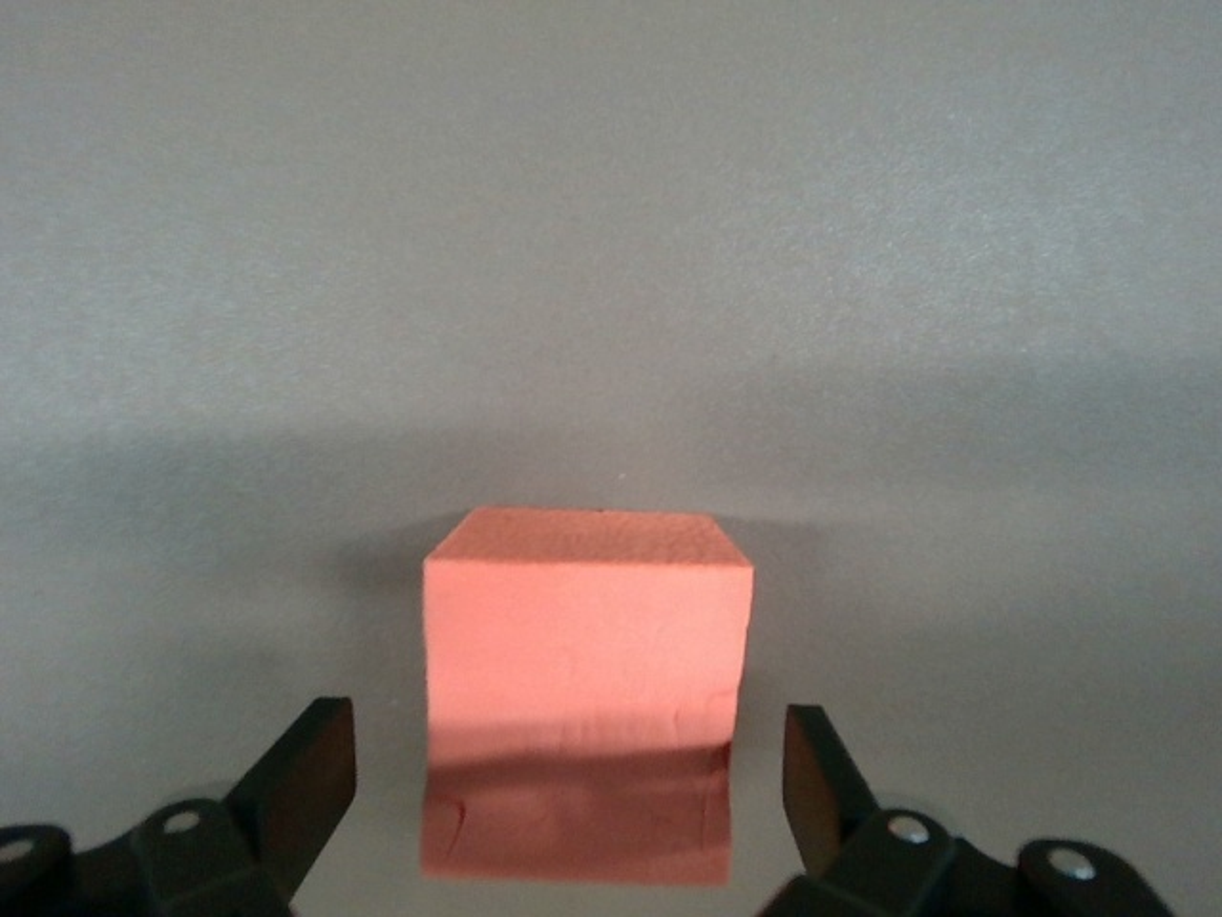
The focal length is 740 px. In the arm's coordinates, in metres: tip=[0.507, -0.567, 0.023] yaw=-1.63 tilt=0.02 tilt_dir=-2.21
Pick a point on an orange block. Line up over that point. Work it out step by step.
Orange block: at (587, 629)
Spot straight below the gripper: (570, 746)
Error right in the image ~ 0.005 m
Error up in the image ~ 0.036 m
Image right, in the arm's axes = (cos(yaw), sin(yaw)) = (cos(-1.63), sin(-1.63)) = (-0.059, -0.998)
Image up, in the arm's axes = (-sin(yaw), cos(yaw)) = (0.998, -0.059)
Move = error right * image right + error up * image up = 0.005 * (-0.059, -0.998) + 0.036 * (0.998, -0.059) = (0.036, -0.007) m
Target = tip + move = (0.507, -0.567) + (0.036, -0.007) = (0.543, -0.574) m
Distance to move = sqrt(0.036**2 + (-0.007)**2) = 0.037 m
Lined up to begin with (within 0.02 m)? 0.037 >= 0.02, so no
